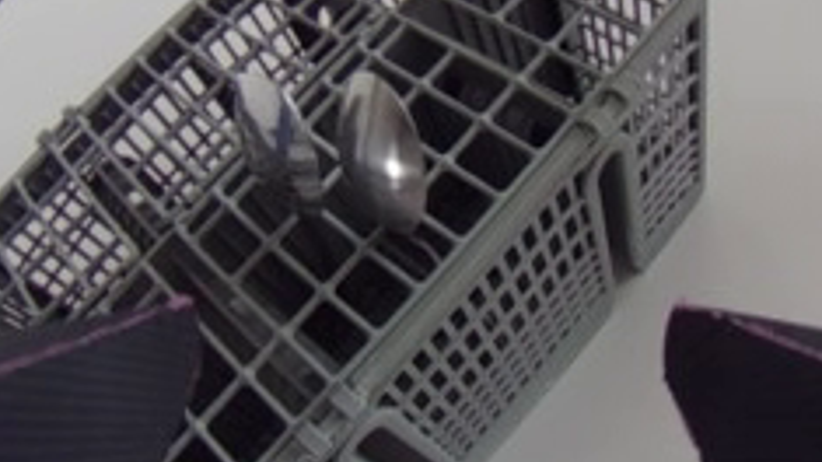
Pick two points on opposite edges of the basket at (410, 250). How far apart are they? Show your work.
True size ≈ 17.9 cm
Endpoints: (170, 22), (551, 383)
Size in pixels = √((551 - 170)² + (383 - 22)²) = 525 px
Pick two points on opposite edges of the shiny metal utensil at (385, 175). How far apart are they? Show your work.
True size ≈ 3.9 cm
Endpoints: (360, 72), (400, 231)
Size in pixels = √((400 - 360)² + (231 - 72)²) = 164 px
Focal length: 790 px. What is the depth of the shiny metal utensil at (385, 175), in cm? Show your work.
Depth = focal length × true size / size in pixels = 790 × 3.9 / 164 = 18.8 cm
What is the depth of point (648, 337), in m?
0.273
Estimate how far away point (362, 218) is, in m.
0.193
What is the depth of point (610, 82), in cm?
20.3
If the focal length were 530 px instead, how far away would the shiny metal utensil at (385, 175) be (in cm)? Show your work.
Depth = focal length × true size / size in pixels = 530 × 3.9 / 164 = 12.6 cm
